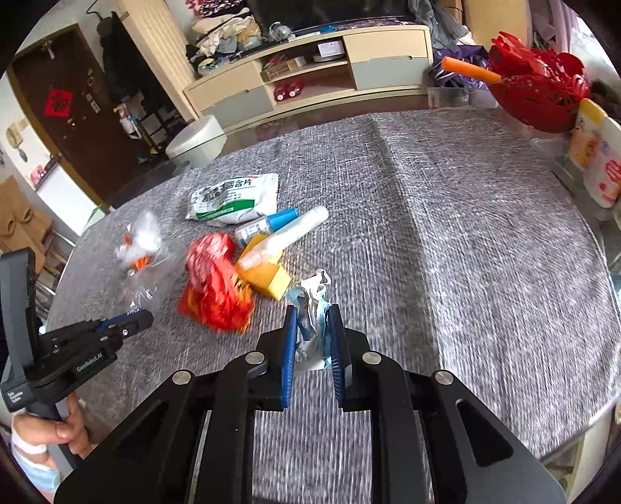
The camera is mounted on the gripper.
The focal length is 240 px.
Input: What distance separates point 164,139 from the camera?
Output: About 168.7 cm.
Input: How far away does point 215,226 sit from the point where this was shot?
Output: That's 24.9 cm.
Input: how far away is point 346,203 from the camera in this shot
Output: Maybe 21.0 cm.
